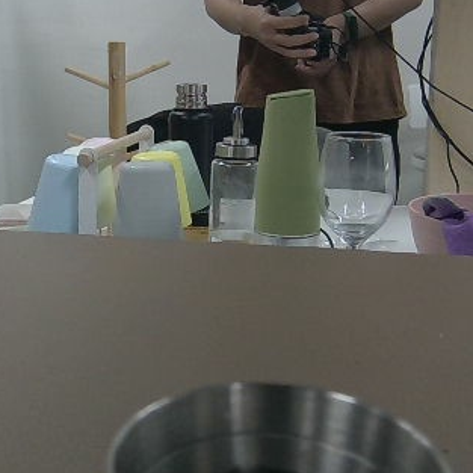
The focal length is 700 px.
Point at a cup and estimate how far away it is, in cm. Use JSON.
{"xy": [238, 464], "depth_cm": 11.7}
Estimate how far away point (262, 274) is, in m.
0.550
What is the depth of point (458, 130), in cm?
114.9
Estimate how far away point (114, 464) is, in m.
0.100
